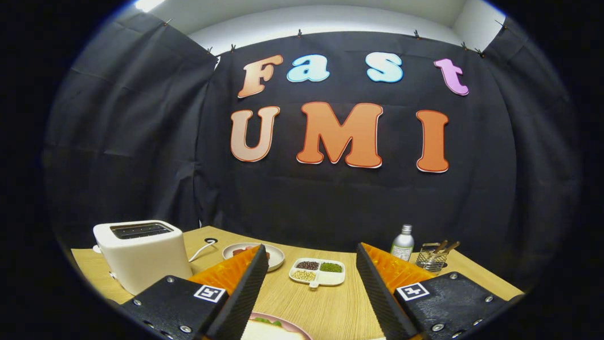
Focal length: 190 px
Along the viewing direction, how far away is the surface at x=293, y=50?
93.8 centimeters
Which is nearer to us in this shot, the surface at x=227, y=80 or the surface at x=468, y=213?
The surface at x=468, y=213
Which is the far one, the surface at x=378, y=235 or the surface at x=318, y=38?
The surface at x=318, y=38
I'd like the distance from the camera to the surface at x=229, y=153.
98.0 centimeters
What's the range from the camera to the surface at x=273, y=68?
95.5 centimeters
Not the pixel distance, the real one: how far is the surface at x=318, y=38 from the surface at x=293, y=50?
19.2 centimeters
distance from the surface at x=378, y=235 to the surface at x=273, y=68?
115.1 centimeters
What's the as-the-crow-flies distance from the surface at x=229, y=153 to the surface at x=468, y=213?
125.8 centimeters
